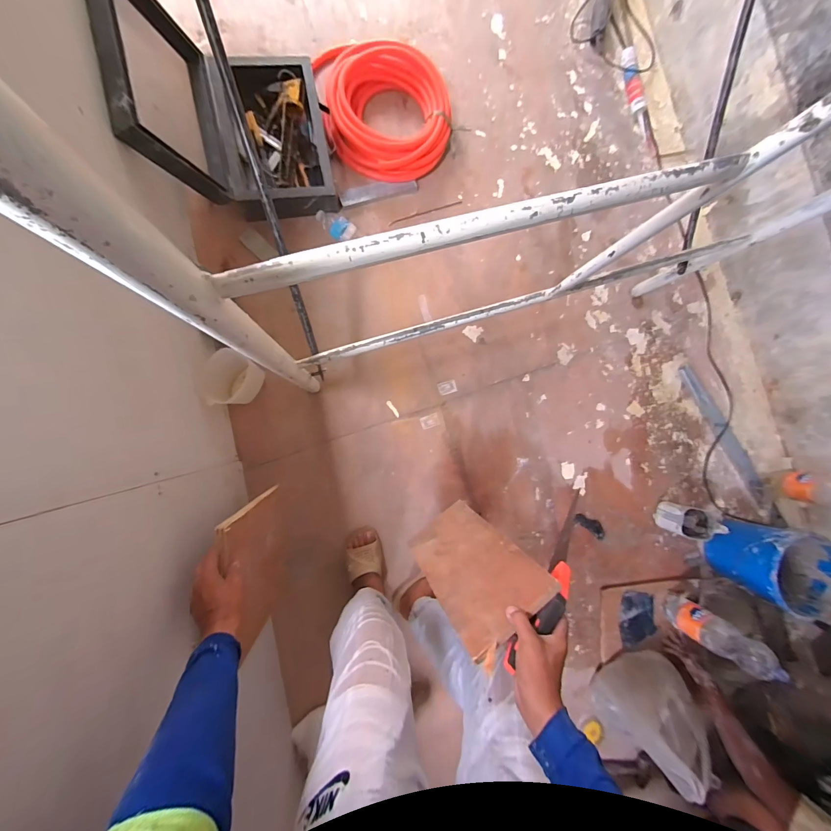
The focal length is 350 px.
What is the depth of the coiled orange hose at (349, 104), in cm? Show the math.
Edge pixels: (381, 40), (381, 181)
True span ≈ 44.0 cm
Apparent span = 181 − 40 = 141 px
Depth = focal length × true span ÷ apparent span = 350 × 44.0 ÷ 141 = 109.2 cm
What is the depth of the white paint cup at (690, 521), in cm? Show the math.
Edge pixels: (653, 514), (728, 531)
True span ≈ 27.4 cm
Apparent span = √((728 − 653)² + (531 − 514)²) = 77 px
Depth = focal length × true span ÷ apparent span = 350 × 27.4 ÷ 77 = 124.5 cm
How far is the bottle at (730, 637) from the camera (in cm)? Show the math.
Edge pixels: (665, 604), (789, 679)
True span ≈ 46.2 cm
Apparent span = √((789 − 665)² + (679 − 604)²) = 145 px
Depth = focal length × true span ÷ apparent span = 350 × 46.2 ÷ 145 = 111.5 cm
